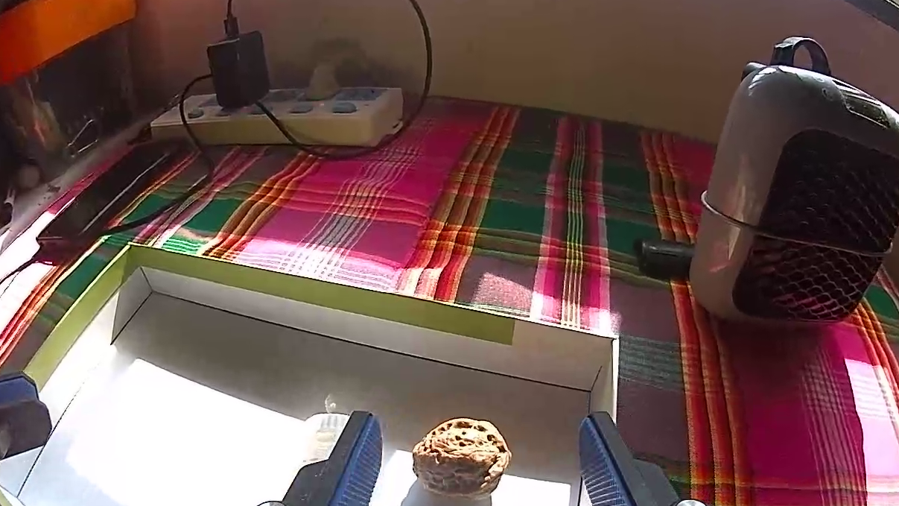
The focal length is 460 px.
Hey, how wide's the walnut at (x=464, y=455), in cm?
3.1 cm

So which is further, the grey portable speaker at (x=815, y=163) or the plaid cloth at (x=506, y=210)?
The plaid cloth

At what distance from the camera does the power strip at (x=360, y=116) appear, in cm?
32.5 cm

